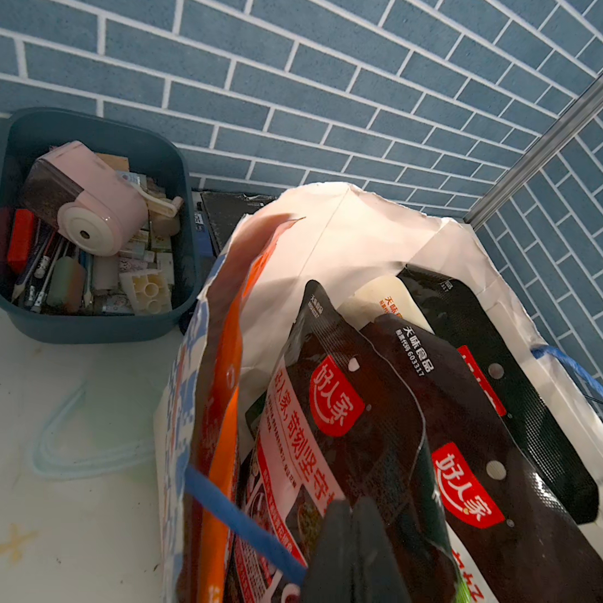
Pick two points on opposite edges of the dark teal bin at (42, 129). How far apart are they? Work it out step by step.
Actual size ≈ 23.7 cm
Edges: (81, 343), (111, 121)
Apparent size = √((111 - 81)² + (343 - 121)²) = 224 px
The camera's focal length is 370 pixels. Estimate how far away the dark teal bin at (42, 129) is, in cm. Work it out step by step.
Distance from the camera = focal length · actual size / apparent size = 370 · 23.7 / 224 = 39.1 cm
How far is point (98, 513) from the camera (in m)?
0.302
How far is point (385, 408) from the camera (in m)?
0.181
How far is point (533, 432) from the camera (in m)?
0.224
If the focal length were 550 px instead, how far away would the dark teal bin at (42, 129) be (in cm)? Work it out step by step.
Distance from the camera = focal length · actual size / apparent size = 550 · 23.7 / 224 = 58.2 cm
